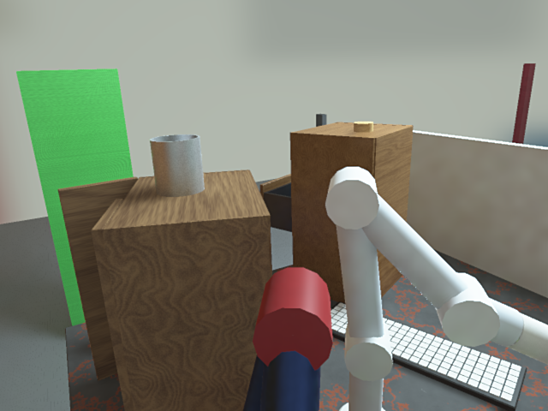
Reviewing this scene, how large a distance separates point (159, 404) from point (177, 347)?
104mm

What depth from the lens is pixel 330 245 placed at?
41.60 inches

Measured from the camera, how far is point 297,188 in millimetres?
1075

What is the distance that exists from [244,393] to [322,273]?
0.522m

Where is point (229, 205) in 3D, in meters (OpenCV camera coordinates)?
(-0.066, -0.001, 0.590)

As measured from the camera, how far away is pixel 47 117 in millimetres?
2046

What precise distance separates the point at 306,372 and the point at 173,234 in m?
0.251

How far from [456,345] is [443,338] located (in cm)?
3.3

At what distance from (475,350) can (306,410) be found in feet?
2.147

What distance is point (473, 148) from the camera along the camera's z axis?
3.909 ft

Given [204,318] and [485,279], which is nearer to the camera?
[204,318]

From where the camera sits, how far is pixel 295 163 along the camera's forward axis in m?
1.056

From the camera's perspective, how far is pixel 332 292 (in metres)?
1.095

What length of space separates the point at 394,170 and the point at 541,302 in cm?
52.7

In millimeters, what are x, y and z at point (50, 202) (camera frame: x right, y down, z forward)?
(-1205, -16, 2152)

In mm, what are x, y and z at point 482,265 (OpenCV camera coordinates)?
(644, 184, 1235)

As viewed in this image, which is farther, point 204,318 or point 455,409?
point 455,409

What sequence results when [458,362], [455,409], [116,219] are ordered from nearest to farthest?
[116,219] → [455,409] → [458,362]

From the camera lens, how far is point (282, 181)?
1.252 meters

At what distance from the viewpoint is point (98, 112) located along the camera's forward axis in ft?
7.062

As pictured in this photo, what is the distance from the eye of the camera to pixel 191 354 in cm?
58.4

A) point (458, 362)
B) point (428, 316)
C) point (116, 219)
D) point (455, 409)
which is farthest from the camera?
point (428, 316)
